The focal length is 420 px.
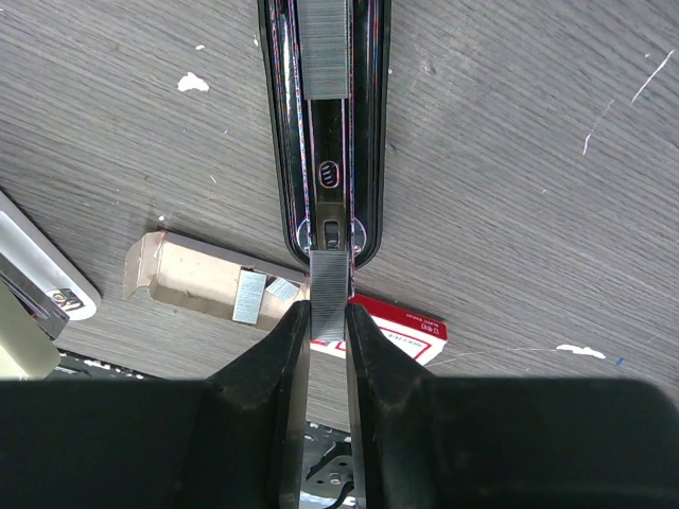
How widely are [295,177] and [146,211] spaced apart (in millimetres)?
73

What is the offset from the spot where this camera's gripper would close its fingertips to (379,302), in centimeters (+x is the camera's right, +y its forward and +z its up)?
(2.5, 5.6, -0.4)

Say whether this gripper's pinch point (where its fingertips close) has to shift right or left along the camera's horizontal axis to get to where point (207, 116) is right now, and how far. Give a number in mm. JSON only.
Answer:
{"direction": "left", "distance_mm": 44}

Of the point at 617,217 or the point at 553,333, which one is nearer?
the point at 617,217

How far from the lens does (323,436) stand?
1.013ft

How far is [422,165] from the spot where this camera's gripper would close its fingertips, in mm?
66

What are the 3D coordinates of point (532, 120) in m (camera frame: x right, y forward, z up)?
(0.071, 0.147, 0.050)

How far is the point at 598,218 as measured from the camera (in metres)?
0.174

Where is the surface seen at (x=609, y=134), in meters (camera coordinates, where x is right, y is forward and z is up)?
(0.100, 0.150, 0.045)

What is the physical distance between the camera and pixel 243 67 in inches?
5.46

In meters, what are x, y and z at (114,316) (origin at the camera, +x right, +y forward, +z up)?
(-0.120, 0.227, -0.031)

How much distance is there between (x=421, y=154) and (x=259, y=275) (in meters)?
0.089

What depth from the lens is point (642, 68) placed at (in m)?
0.135

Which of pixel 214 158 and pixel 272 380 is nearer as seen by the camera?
pixel 272 380

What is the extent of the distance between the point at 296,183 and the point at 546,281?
13.0cm

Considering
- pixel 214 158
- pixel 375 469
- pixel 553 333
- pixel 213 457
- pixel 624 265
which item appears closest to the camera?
pixel 213 457

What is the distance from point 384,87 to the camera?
124 mm

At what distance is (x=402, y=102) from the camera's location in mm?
145

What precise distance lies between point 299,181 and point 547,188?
0.324 feet

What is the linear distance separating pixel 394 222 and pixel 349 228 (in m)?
0.048

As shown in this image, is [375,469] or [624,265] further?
[624,265]

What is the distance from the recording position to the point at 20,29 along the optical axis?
0.133m

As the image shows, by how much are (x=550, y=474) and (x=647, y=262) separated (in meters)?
0.205

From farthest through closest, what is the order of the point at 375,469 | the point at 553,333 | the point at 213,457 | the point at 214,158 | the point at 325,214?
the point at 553,333
the point at 214,158
the point at 325,214
the point at 375,469
the point at 213,457

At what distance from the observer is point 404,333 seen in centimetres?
20.8

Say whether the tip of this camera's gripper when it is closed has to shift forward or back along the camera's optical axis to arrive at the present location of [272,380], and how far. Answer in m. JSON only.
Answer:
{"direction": "back", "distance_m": 0.072}

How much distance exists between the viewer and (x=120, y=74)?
0.142 meters
